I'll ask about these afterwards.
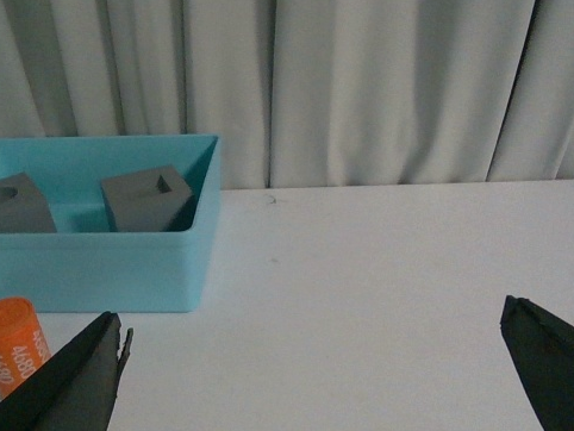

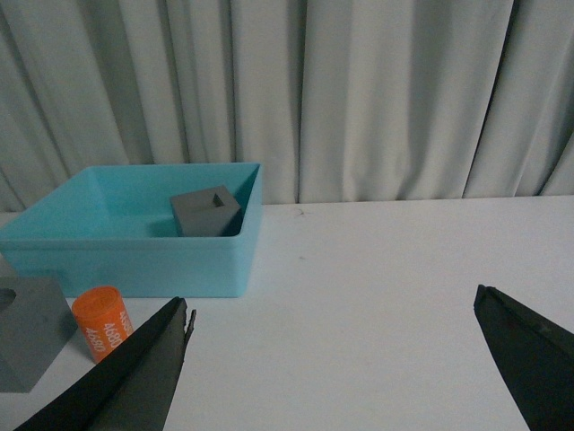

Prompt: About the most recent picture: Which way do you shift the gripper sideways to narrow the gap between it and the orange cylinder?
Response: Left.

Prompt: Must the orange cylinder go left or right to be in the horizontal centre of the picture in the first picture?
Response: Right.

